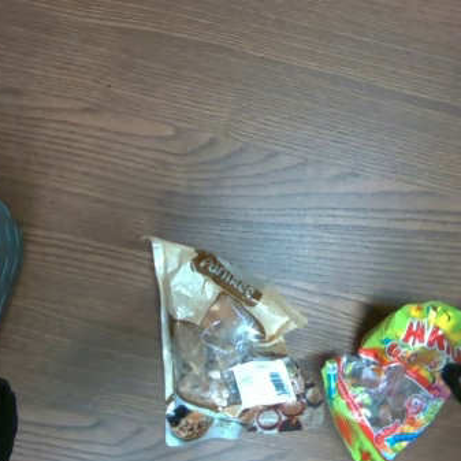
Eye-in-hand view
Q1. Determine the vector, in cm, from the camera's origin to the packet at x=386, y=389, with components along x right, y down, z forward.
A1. 12.8, 12.8, 40.2

